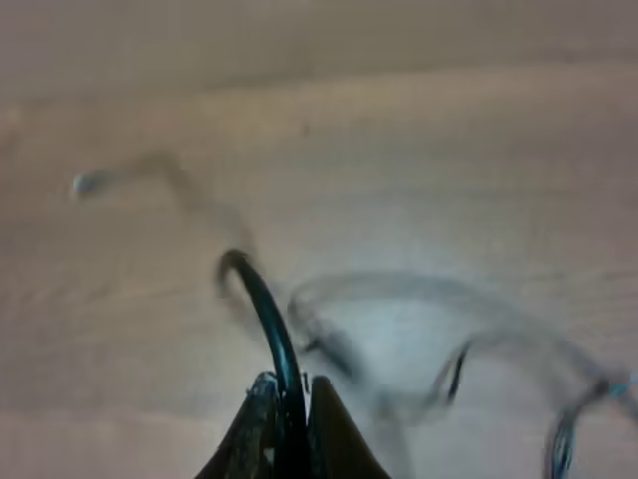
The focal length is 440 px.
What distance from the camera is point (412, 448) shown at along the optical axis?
36.7 centimetres

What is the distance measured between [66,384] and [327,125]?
0.378m

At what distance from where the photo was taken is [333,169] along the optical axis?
467 mm

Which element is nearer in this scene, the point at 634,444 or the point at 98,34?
the point at 634,444

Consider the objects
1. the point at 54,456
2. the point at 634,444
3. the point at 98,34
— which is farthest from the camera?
the point at 98,34

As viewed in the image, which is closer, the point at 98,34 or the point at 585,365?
the point at 585,365

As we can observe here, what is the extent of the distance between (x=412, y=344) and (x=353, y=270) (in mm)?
87

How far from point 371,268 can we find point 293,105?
0.705ft

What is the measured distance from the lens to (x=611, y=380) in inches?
14.68

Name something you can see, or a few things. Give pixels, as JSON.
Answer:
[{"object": "cables", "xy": [265, 305]}]

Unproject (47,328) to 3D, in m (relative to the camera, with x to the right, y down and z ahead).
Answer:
(-0.278, 0.091, 0.432)

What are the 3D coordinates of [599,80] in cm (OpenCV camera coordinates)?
(30.5, -17.2, 47.6)

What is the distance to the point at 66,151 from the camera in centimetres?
50.9

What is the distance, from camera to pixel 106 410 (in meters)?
0.399

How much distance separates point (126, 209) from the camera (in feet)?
1.551

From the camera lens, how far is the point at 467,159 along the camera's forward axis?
1.500 ft

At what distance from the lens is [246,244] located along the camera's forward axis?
17.55 inches

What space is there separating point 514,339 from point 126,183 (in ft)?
1.416
